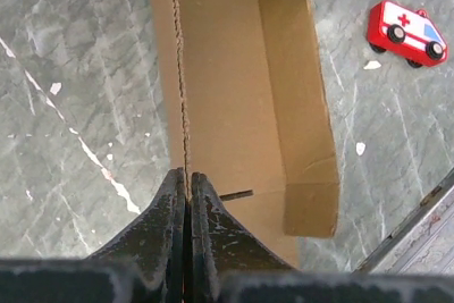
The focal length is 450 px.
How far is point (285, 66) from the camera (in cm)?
32.5
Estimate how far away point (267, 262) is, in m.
0.076
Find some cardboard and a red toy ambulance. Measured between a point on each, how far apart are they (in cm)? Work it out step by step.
Cardboard: at (249, 124), depth: about 32.8 cm
Red toy ambulance: at (397, 30), depth: about 35.3 cm
Difference across the image: about 14.4 cm
Depth difference = 35.3 - 32.8 = 2.5 cm
Total distance = sqrt(difference across the image^2 + depth difference^2) = sqrt(14.4^2 + 2.5^2) = 14.6 cm
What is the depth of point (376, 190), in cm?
36.7
